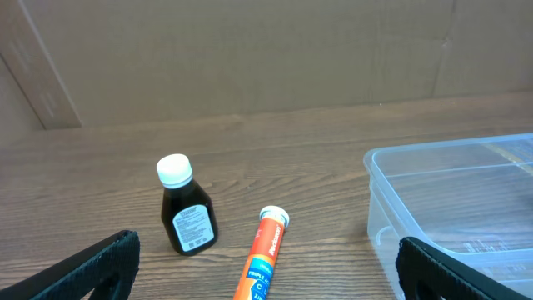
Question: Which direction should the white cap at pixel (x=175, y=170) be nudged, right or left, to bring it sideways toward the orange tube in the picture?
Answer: Right.

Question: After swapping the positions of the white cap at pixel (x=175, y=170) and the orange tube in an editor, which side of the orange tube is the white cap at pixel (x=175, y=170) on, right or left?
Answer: Right.

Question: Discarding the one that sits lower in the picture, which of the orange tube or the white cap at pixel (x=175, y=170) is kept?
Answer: The white cap.

